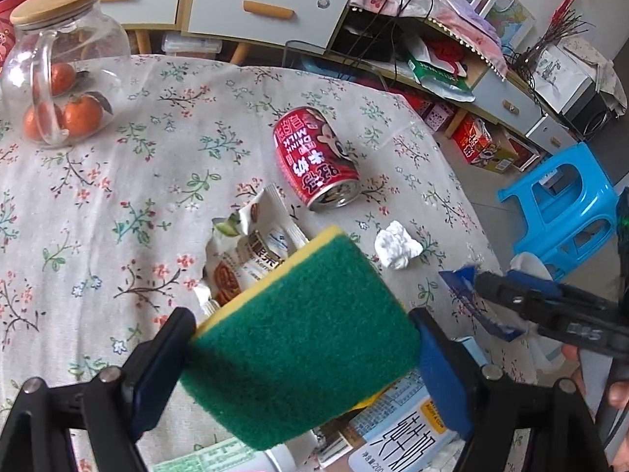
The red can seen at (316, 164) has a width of 2 in.
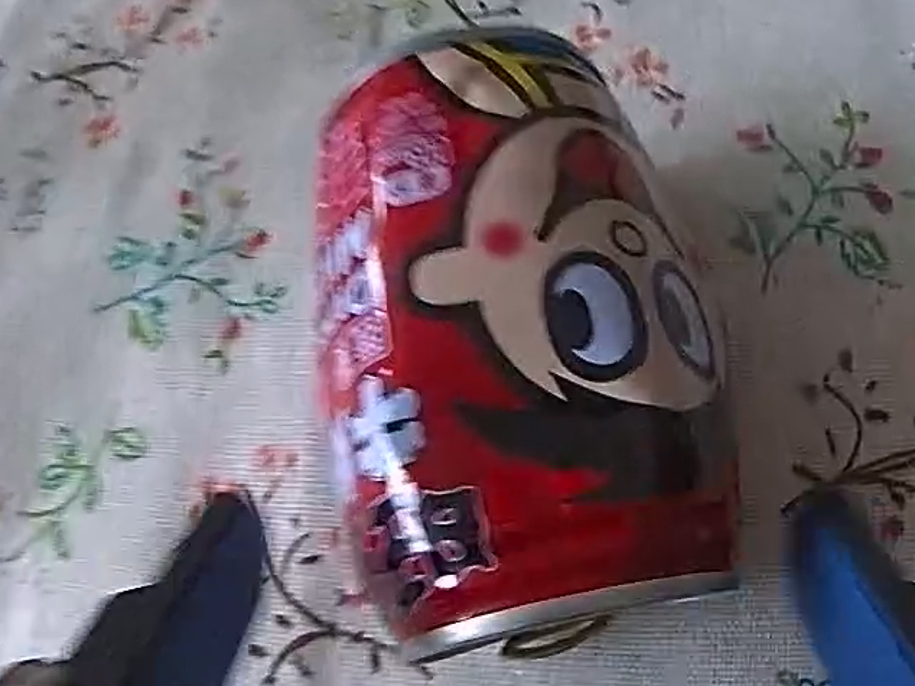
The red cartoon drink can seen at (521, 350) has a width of 2 in.
